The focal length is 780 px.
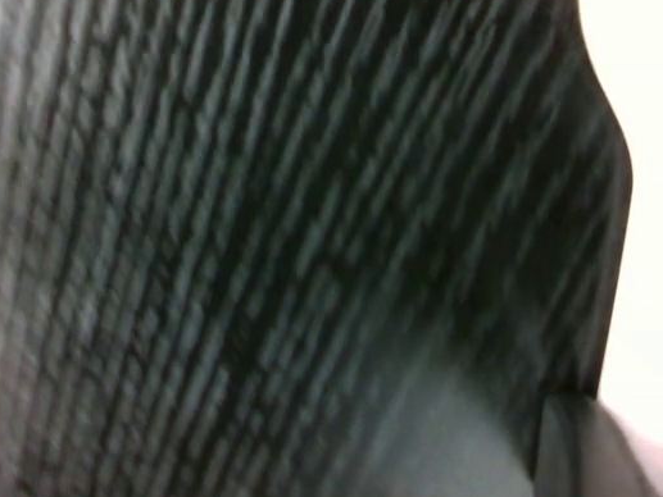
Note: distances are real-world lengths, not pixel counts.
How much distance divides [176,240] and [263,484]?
0.154 feet

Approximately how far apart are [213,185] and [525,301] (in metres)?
0.05

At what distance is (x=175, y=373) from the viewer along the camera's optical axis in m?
0.13

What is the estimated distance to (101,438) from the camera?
13.3cm

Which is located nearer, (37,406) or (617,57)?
(617,57)

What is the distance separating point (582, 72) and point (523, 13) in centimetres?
1.1

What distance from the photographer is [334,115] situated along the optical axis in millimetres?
109

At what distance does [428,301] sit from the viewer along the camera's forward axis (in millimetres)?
120

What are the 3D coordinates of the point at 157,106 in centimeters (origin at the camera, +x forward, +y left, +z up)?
(11.0, 2.4, 2.0)

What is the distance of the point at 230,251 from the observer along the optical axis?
0.387 ft

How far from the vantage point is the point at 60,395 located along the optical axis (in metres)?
0.13

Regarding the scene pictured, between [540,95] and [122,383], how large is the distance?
79 millimetres

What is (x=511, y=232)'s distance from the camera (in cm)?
11.5

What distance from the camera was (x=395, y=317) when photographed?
0.12 m

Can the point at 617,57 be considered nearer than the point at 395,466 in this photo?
Yes

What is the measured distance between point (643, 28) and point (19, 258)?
9.5 centimetres

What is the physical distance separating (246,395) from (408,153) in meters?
0.05

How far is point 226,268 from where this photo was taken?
11.9cm

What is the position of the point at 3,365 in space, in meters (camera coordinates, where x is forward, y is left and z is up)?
(0.128, 0.053, -0.019)

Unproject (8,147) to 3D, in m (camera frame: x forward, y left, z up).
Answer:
(0.113, 0.046, 0.014)
